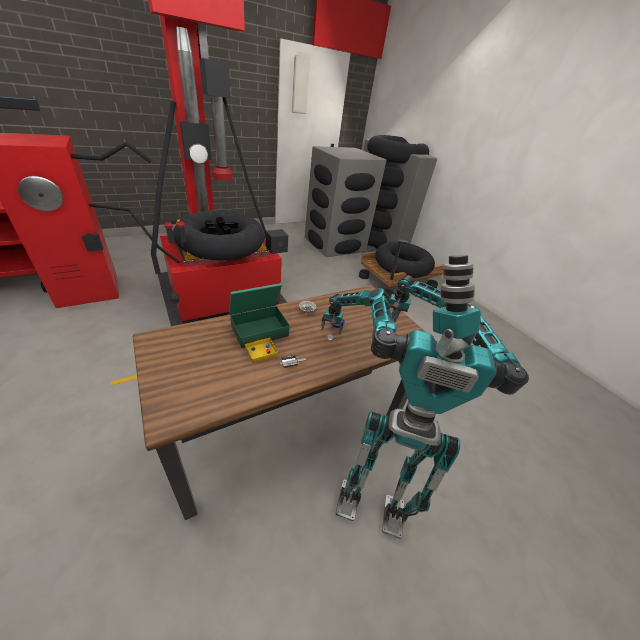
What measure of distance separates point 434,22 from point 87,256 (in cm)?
465.1

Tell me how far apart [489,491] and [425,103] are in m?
4.41

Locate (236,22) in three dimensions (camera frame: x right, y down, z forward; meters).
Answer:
(-0.617, -2.198, 2.244)

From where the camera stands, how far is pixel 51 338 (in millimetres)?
2597

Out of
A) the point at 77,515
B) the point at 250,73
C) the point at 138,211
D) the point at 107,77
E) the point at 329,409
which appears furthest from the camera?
the point at 138,211

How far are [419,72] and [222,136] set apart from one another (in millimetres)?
2988

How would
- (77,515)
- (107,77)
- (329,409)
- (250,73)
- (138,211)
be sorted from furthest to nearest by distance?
(138,211) → (250,73) → (107,77) → (329,409) → (77,515)

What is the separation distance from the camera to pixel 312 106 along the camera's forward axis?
172.25 inches

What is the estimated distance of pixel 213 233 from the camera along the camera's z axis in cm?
275.7

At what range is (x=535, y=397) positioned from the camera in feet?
8.91

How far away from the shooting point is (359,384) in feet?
8.52

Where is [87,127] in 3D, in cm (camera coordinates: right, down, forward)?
(-263.5, -218.2, 344.3)

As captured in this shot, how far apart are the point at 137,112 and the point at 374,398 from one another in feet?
13.68

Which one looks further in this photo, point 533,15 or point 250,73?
point 250,73

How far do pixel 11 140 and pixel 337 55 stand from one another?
389.9 cm

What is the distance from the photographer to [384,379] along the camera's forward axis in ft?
8.77

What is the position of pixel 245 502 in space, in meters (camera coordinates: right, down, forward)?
(-0.437, 1.071, 1.783)

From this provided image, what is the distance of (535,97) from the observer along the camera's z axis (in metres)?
2.91

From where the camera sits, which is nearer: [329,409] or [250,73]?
[329,409]

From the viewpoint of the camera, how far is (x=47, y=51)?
2993 mm

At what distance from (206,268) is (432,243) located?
3153 millimetres

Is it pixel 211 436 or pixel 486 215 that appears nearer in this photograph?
pixel 211 436

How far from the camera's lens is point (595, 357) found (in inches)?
115.86
